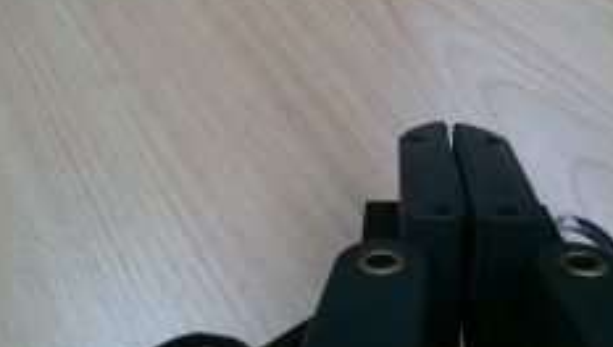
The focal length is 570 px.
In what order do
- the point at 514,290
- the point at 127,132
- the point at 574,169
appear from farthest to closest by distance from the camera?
1. the point at 127,132
2. the point at 574,169
3. the point at 514,290

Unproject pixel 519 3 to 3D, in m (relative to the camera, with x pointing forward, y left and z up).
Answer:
(0.147, -0.058, 0.046)

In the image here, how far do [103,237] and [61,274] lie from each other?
0.011 metres

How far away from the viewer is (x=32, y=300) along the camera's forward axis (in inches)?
5.13

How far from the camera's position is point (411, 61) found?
14.4cm

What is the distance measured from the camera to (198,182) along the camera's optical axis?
13.7 centimetres

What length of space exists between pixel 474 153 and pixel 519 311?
2.6 cm

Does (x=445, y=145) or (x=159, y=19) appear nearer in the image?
(x=445, y=145)

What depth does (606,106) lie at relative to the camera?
12.7 cm

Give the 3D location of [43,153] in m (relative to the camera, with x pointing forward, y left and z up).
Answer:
(0.150, 0.062, 0.005)

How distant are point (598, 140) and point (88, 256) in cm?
11.7

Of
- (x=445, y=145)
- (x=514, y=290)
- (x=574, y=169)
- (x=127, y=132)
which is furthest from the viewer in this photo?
(x=127, y=132)

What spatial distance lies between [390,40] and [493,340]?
0.307ft

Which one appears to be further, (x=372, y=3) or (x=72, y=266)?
(x=372, y=3)

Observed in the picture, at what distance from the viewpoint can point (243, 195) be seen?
0.438 ft

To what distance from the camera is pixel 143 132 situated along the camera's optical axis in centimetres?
14.8

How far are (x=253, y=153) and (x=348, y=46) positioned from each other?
39mm

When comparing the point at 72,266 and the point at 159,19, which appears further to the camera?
the point at 159,19

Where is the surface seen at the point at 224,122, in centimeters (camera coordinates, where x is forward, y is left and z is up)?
(14.5, 1.9, 1.3)

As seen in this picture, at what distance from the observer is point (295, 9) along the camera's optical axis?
160mm

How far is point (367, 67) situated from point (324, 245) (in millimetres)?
49

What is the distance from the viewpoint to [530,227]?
70 mm

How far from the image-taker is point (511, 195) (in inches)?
2.96
